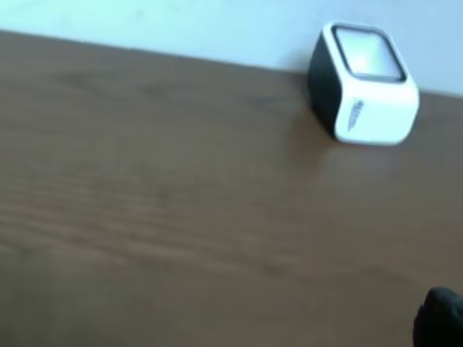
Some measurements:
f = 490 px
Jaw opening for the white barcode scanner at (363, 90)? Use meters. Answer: Roughly 0.115m.
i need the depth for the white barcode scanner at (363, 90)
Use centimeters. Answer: Close to 47.0cm.
